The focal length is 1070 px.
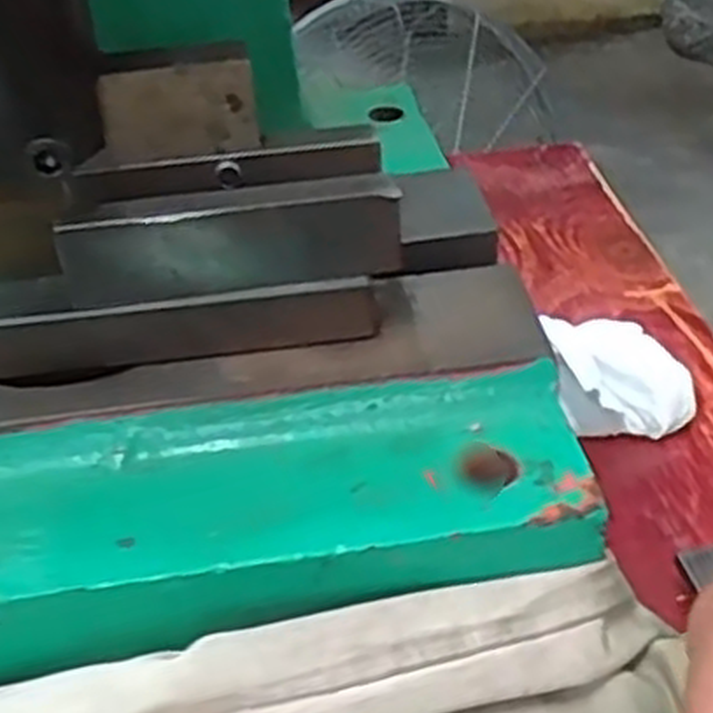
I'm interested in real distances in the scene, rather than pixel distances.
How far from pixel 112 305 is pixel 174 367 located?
23mm

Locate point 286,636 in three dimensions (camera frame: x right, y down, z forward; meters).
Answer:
(-0.016, 0.062, 0.239)

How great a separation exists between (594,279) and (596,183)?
87 millimetres

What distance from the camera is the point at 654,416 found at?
351mm

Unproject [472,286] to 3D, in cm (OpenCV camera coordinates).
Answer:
(3.4, -2.0, 31.0)

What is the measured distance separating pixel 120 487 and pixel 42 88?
0.322 ft

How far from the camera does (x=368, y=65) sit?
1392mm

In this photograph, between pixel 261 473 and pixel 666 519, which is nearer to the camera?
pixel 261 473

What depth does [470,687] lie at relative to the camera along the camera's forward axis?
24.6 centimetres

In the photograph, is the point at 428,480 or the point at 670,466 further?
the point at 670,466

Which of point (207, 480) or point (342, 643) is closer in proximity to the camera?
point (342, 643)

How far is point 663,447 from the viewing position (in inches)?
13.92

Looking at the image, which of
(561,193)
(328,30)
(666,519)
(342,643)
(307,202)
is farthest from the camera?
(328,30)

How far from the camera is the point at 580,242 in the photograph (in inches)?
17.97

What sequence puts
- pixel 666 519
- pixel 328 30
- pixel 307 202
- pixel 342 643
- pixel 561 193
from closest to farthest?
pixel 342 643
pixel 307 202
pixel 666 519
pixel 561 193
pixel 328 30

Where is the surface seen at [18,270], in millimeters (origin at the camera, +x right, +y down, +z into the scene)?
(-92, -23, 291)

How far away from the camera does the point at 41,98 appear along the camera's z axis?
10.07 inches

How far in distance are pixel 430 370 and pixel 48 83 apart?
118 millimetres

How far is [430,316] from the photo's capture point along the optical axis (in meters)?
0.30

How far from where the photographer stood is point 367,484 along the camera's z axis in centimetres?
26.4

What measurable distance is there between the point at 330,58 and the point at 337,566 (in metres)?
1.15

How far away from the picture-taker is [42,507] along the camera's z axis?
25.8 centimetres
